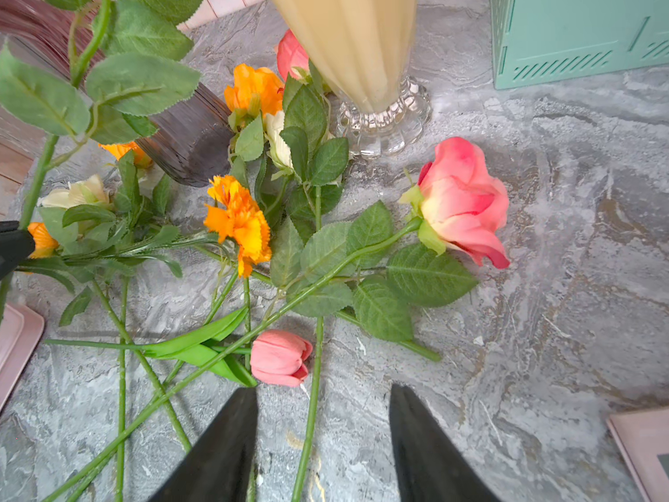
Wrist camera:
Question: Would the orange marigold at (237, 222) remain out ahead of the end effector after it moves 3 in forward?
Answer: Yes.

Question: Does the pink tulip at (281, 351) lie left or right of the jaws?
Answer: Left!

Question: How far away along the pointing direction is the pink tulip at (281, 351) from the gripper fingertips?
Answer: The pink tulip at (281, 351) is 9.7 cm ahead.

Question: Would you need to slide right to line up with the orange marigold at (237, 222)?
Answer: No.

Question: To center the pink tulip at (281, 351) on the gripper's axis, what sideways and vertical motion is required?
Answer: It's 3.4 cm to the left and 8.4 cm down in the gripper's frame.

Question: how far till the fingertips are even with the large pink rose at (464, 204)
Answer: Estimated 11.2 cm.

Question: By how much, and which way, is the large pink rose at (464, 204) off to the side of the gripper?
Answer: 8.6 cm to the right, approximately.

